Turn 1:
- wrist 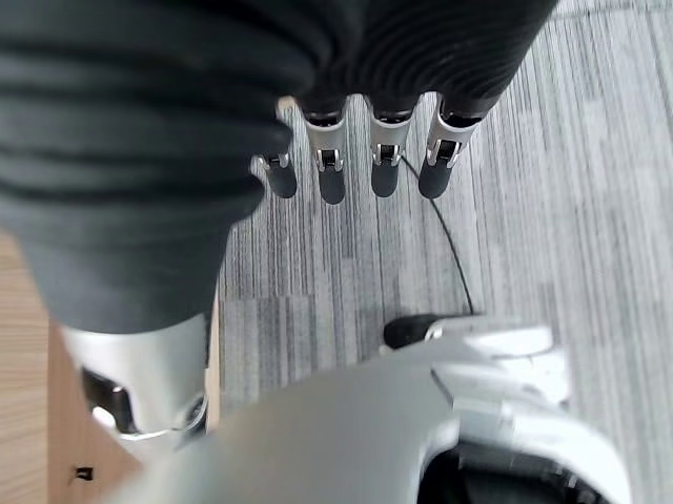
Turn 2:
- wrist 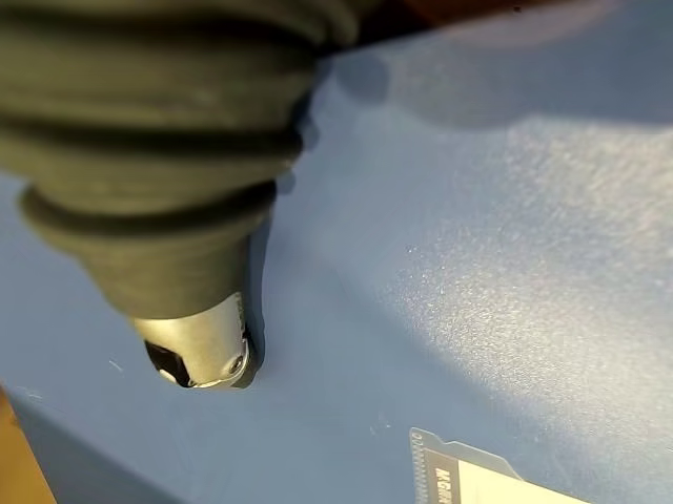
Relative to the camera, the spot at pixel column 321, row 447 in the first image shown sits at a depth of 116 millimetres.
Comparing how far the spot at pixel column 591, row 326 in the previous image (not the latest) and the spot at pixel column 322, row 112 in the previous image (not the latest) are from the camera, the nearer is the spot at pixel column 322, row 112 in the previous image (not the latest).
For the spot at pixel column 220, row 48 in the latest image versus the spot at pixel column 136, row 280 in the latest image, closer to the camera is the spot at pixel column 220, row 48 in the latest image.
